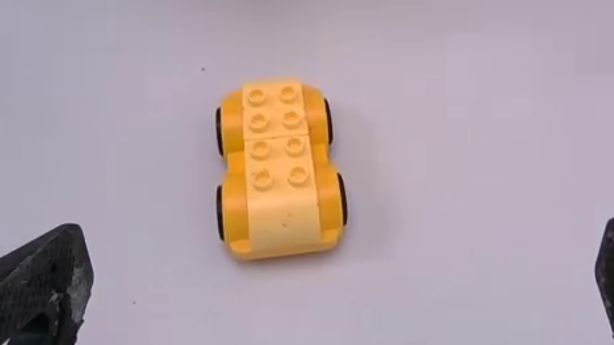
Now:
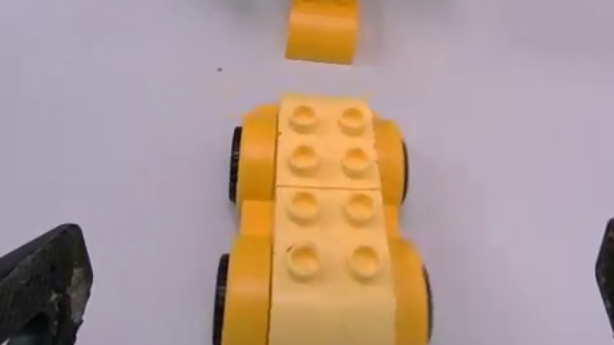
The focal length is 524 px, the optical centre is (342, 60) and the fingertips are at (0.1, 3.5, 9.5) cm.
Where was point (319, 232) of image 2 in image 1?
[270, 163]
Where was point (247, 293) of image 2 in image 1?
[235, 204]
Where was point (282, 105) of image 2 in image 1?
[243, 90]
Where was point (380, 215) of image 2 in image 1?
[307, 149]
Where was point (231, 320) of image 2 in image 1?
[228, 220]
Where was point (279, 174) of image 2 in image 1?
[245, 133]
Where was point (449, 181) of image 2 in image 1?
[366, 123]
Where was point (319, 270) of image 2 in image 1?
[271, 183]
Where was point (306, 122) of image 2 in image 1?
[258, 99]
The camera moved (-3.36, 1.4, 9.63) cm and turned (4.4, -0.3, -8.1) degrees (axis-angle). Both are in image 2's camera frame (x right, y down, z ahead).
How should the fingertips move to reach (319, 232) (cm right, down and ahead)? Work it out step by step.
Same point in image 1: (270, 163)
Lens distortion: small
Corrected for the turn = (270, 163) rotated by (-4.4, 0.3, 8.1) degrees = (255, 194)
Parallax in x = 255 - 319 = -64 px
Pixels from centre = 255 - 342 = -87 px
Depth = (focal length * move right - pixels from centre * move ahead) / parallax = (524 * (-3.36) - (-87) * 9.63) / (-64) = (-1760.64 - (-837.81)) / (-64) = -922.83 / (-64) = 14.4 cm
Right of the camera = (x - centre x) * depth / focal length = (319 - 342) * 14.4 / 524 = -0.6 cm
Down from the camera = (y - centre y) * depth / focal length = (232 - 60) * 14.4 / 524 = 4.7 cm
From the fingertips = (right, down, depth) - fingertips = (-0.6, 4.7, 14.4) - (0.1, 3.5, 9.5) = (-0.7, 1.2, 4.9) cm
If I closed now, would that point be between the fingertips? no
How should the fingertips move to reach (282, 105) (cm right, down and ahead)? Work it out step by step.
Same point in image 1: (243, 90)
Lens distortion: small
Corrected for the turn = (243, 90) rotated by (-4.4, 0.3, 8.1) degrees = (239, 116)
Parallax in x = 239 - 282 = -43 px
Pixels from centre = 239 - 342 = -103 px
Depth = (focal length * move right - pixels from centre * move ahead) / parallax = (524 * (-3.36) - (-103) * 9.63) / (-43) = (-1760.64 - (-991.89)) / (-43) = -768.75 / (-43) = 17.9 cm
Right of the camera = (x - centre x) * depth / focal length = (282 - 342) * 17.9 / 524 = -2.0 cm
Down from the camera = (y - centre y) * depth / focal length = (105 - 60) * 17.9 / 524 = 1.5 cm
From the fingertips = (right, down, depth) - fingertips = (-2.0, 1.5, 17.9) - (0.1, 3.5, 9.5) = (-2.1, -2.0, 8.4) cm
If I closed now, would that point be between the fingertips? no
